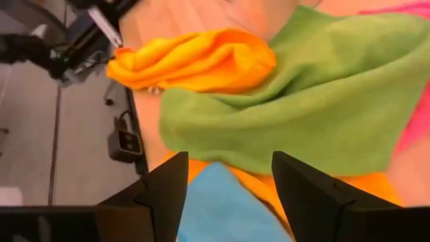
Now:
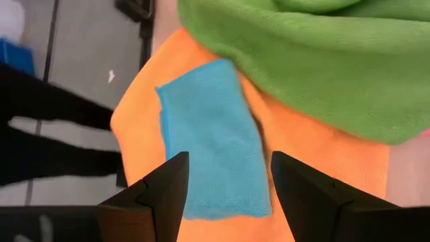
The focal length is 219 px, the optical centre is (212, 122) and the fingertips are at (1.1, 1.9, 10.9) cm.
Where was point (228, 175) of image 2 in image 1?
out of view
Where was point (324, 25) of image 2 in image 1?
[273, 106]
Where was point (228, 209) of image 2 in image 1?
out of view
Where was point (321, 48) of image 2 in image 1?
[281, 122]
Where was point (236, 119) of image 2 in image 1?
[245, 208]
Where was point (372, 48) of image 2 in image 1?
[314, 108]
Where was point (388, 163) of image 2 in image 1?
[391, 185]
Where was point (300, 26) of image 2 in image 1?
[258, 114]
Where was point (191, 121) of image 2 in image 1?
[203, 221]
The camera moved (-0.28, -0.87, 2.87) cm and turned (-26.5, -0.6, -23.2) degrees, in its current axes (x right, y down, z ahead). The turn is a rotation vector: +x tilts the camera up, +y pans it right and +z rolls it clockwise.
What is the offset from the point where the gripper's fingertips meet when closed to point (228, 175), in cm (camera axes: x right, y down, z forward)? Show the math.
In image 1: out of view, so can't triangulate
Depth by eye ≈ 21.4 cm
Right of the camera = (x - centre x) × depth / focal length = (228 - 212) × 21.4 / 219 = 1.6 cm
Down from the camera = (y - centre y) × depth / focal length = (175 - 122) × 21.4 / 219 = 5.2 cm
From the fingertips = (right, down, depth) - fingertips = (1.6, 5.2, 21.4) - (1.1, 1.9, 10.9) = (0.5, 3.3, 10.5) cm
Between the fingers? no
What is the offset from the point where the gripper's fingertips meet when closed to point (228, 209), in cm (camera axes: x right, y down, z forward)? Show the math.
In image 1: out of view, so can't triangulate
Depth by eye ≈ 21.0 cm
Right of the camera = (x - centre x) × depth / focal length = (228 - 212) × 21.0 / 219 = 1.5 cm
Down from the camera = (y - centre y) × depth / focal length = (209 - 122) × 21.0 / 219 = 8.3 cm
From the fingertips = (right, down, depth) - fingertips = (1.5, 8.3, 21.0) - (1.1, 1.9, 10.9) = (0.4, 6.4, 10.1) cm
Between the fingers? no
